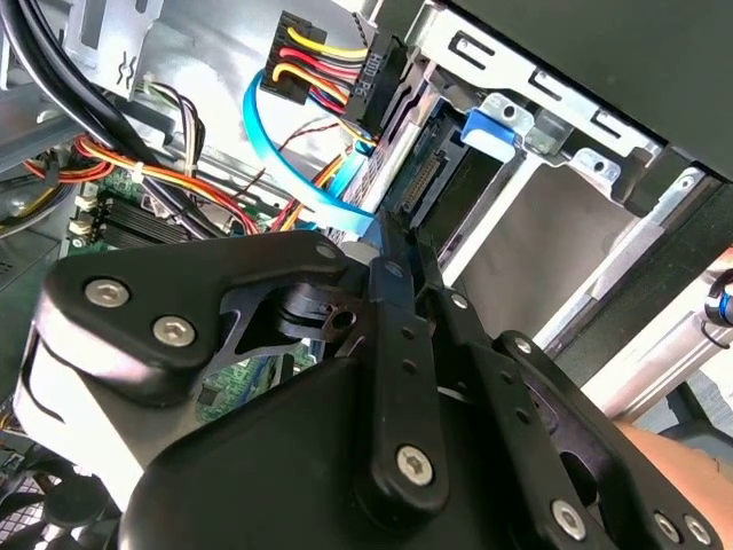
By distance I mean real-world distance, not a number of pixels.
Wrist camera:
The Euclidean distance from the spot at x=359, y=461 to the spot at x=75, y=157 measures 28.3 cm.
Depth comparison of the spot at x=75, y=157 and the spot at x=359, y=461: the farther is the spot at x=75, y=157.
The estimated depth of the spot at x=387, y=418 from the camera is 7.1 cm.
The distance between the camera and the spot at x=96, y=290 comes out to 7.2 cm.
